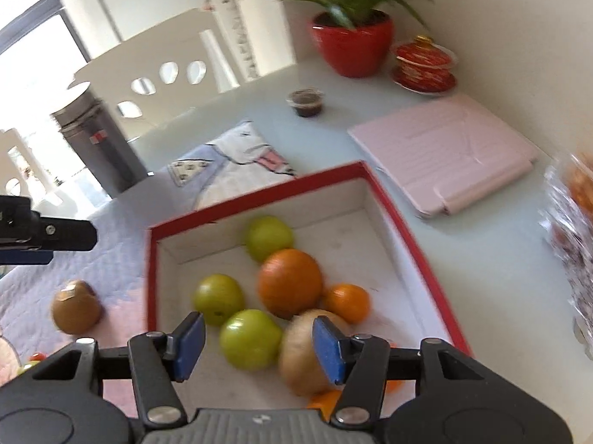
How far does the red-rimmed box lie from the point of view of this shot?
About 328 mm
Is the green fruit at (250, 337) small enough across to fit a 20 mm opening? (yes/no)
No
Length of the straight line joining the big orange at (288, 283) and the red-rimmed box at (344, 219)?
About 117 mm
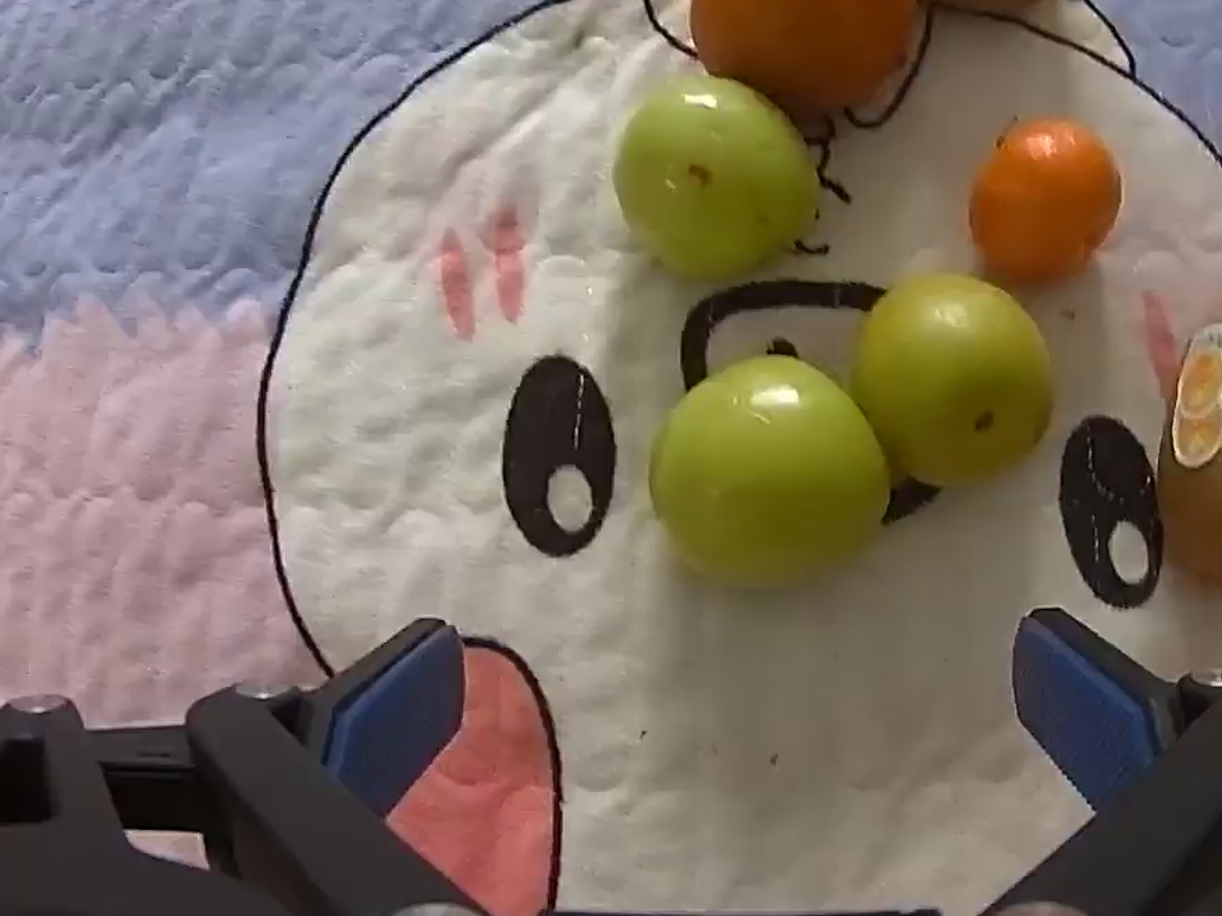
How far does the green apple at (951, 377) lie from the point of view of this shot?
About 213 mm
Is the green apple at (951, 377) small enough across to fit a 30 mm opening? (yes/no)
No
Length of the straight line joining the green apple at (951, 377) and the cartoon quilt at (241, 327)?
About 183 mm
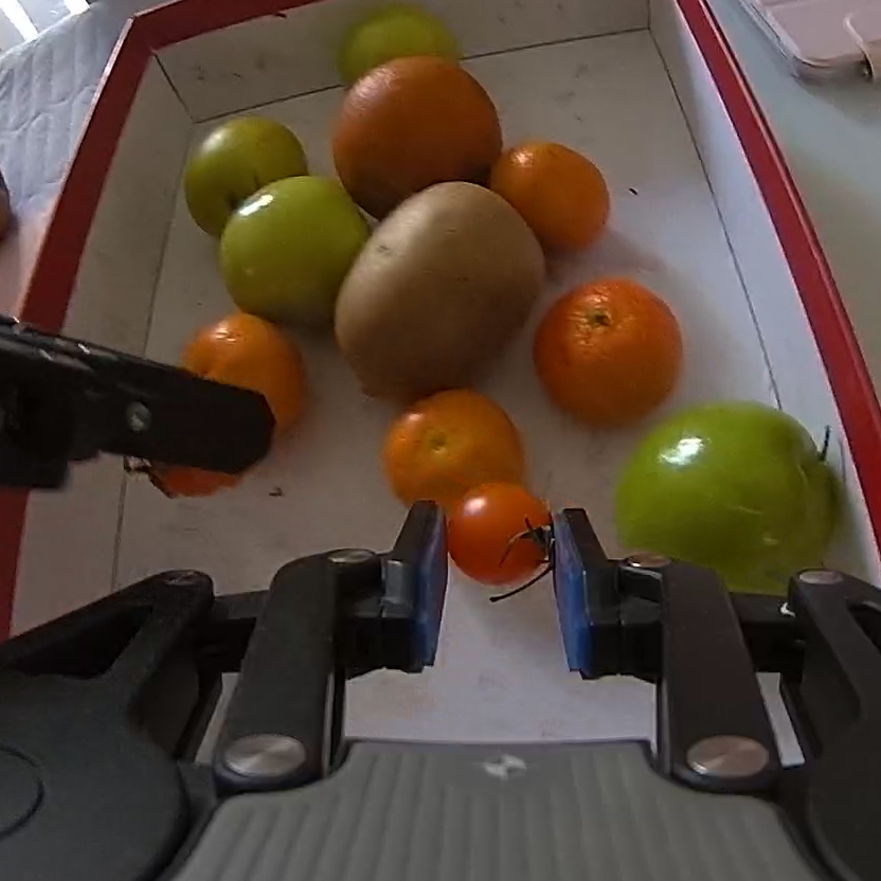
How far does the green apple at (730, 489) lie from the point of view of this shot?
About 165 mm
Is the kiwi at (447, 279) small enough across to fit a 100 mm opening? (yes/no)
Yes
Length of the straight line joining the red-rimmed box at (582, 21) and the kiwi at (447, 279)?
About 165 mm
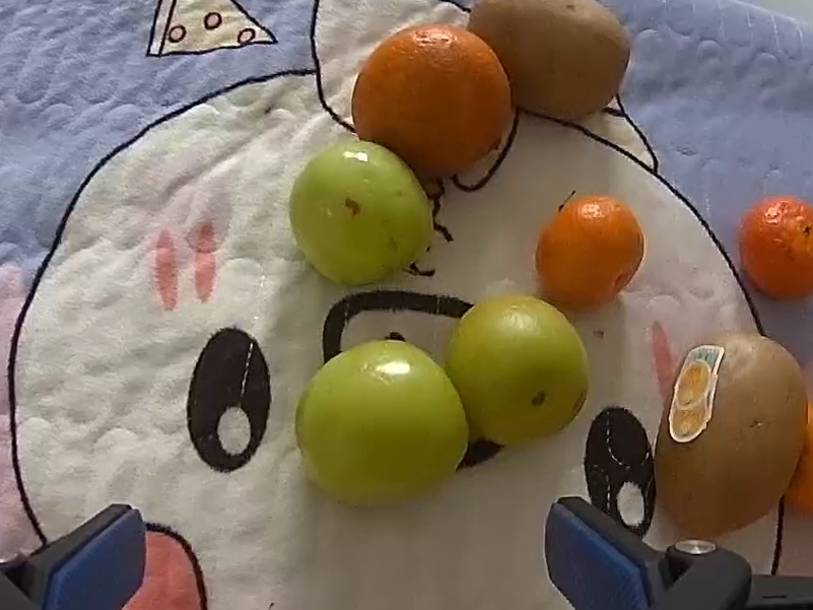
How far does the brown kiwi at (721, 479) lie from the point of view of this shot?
About 210 mm
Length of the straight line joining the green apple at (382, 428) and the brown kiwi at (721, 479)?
About 107 mm
